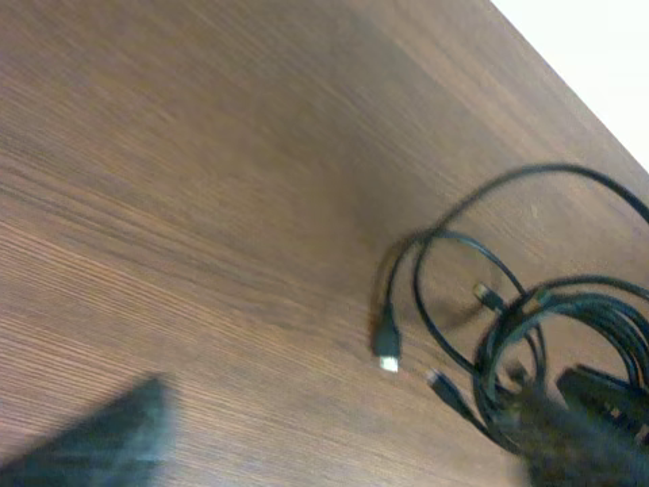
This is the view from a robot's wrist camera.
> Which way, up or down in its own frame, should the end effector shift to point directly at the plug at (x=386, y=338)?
down
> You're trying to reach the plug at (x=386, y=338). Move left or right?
right
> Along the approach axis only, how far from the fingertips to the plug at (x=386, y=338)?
approximately 9 inches
